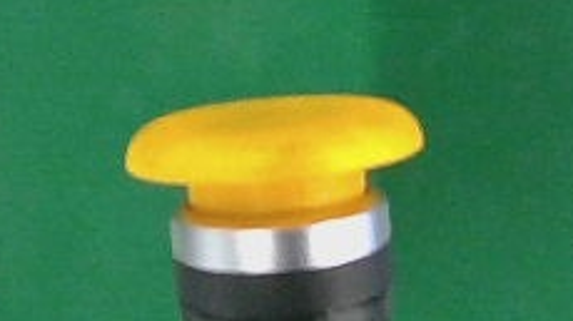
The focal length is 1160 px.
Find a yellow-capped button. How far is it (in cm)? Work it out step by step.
Pixel: (275, 160)
Edges: (131, 171), (419, 151)
Span in the image = √((419 - 131)² + (171 - 151)²) = 289 px
Actual span ≈ 3.9 cm
Distance = focal length × actual span / span in the image = 1160 × 3.9 / 289 = 15.7 cm
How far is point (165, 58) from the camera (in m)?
0.233
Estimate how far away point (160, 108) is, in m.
0.235
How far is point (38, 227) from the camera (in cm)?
23.6
